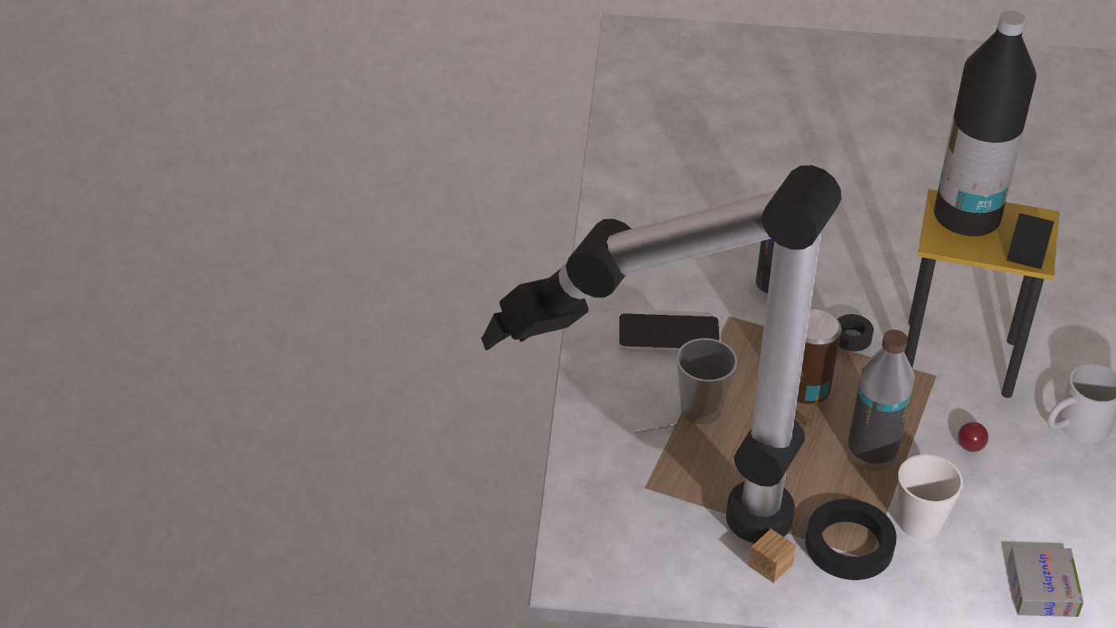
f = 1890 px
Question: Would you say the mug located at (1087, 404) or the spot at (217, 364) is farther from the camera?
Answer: The spot at (217, 364).

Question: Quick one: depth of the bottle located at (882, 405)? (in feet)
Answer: Roughly 7.8 feet.

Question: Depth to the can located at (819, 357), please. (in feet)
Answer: Roughly 8.2 feet.

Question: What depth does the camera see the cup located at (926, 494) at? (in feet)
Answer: Roughly 7.9 feet.

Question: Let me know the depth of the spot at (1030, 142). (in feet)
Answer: Roughly 9.8 feet.

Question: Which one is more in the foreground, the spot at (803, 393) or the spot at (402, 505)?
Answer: The spot at (803, 393).

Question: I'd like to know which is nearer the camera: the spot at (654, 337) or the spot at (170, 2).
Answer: The spot at (654, 337).

